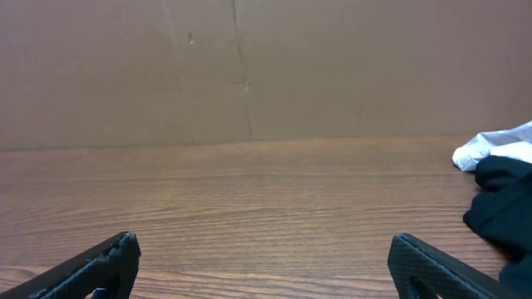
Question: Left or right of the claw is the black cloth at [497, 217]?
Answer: In the photo, the black cloth is found to the right of the gripper.

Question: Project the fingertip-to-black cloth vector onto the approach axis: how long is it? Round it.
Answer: The black cloth lies ahead of the gripper tips, along the gripper axis, by 19 cm.

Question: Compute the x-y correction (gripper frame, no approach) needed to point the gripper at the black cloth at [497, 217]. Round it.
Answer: The in-plane displacement from the gripper axis to the black cloth at [497, 217] amounts to 28 cm right and 14 cm down.

